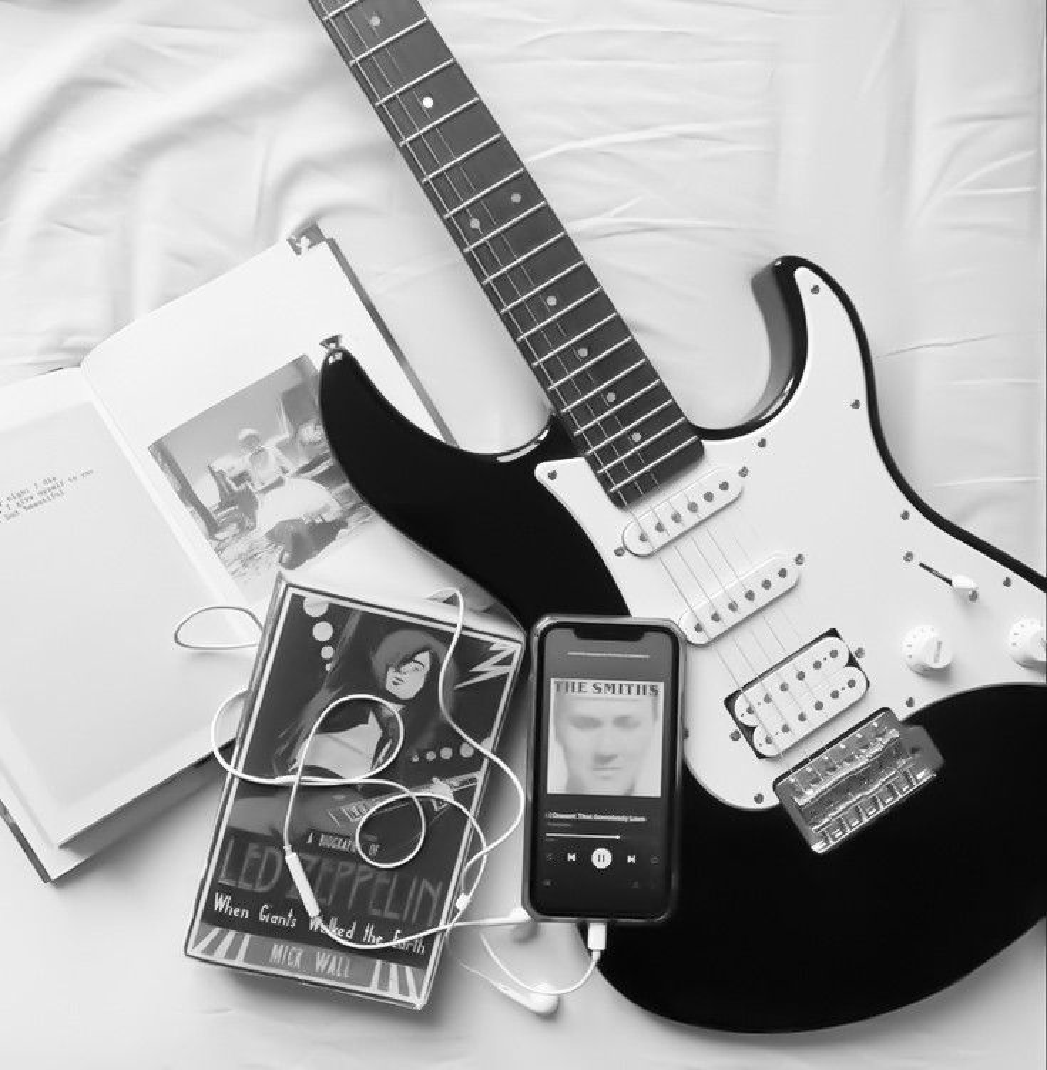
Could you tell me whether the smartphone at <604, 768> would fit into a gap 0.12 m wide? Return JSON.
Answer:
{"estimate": true}
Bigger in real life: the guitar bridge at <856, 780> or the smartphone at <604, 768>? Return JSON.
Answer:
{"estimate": "smartphone"}
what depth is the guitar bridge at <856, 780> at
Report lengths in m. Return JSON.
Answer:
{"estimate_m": 0.899}
